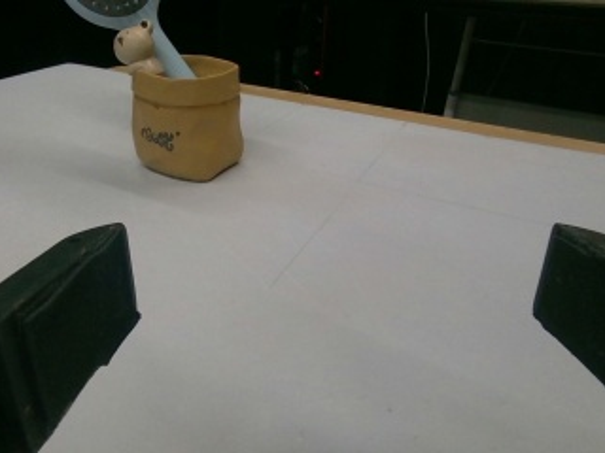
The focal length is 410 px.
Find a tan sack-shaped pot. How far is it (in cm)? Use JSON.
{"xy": [188, 131], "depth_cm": 28.6}
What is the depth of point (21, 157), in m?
0.342
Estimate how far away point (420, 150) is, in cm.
37.0
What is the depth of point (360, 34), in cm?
171.9
